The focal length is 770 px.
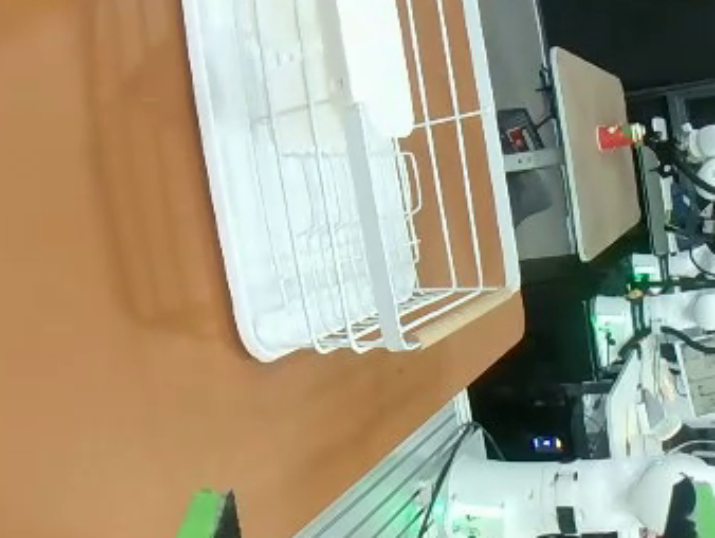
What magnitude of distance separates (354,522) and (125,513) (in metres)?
0.461

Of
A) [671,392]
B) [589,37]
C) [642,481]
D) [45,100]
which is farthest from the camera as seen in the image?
[589,37]

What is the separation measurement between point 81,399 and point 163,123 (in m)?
0.208

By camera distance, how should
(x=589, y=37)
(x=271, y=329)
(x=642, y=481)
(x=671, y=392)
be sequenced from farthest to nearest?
(x=589, y=37) → (x=671, y=392) → (x=642, y=481) → (x=271, y=329)

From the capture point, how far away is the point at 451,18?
3.617 feet

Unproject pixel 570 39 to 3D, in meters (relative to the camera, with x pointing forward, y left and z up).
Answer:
(3.758, -1.081, 1.202)

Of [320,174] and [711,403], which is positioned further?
[711,403]

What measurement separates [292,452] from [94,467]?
8.61 inches

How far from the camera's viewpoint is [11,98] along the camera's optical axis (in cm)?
41.8

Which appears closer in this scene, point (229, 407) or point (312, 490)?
point (229, 407)

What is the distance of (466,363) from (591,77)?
171.9 centimetres

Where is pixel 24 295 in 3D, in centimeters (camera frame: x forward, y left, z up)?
(41.5, 19.3, -1.4)

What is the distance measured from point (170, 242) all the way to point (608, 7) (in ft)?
12.001

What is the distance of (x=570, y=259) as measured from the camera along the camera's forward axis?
2.318m

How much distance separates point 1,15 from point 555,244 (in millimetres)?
2154

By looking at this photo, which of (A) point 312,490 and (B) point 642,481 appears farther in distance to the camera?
(B) point 642,481

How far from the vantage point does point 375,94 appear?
0.568 metres

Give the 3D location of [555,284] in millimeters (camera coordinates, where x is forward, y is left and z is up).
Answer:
(2136, -562, -44)

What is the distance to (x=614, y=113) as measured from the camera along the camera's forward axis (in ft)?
8.573

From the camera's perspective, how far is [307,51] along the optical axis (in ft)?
2.234

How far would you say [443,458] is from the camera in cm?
111.0

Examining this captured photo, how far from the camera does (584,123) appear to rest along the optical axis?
7.293ft

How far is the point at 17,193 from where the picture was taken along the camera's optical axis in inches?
16.44
